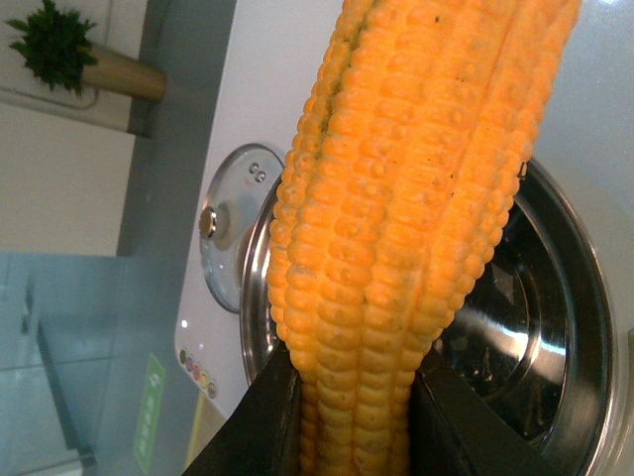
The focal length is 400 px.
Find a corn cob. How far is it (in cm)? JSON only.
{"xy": [408, 156], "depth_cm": 7.0}
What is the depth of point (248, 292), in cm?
31.1
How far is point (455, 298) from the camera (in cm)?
7.5
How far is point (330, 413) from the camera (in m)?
0.077
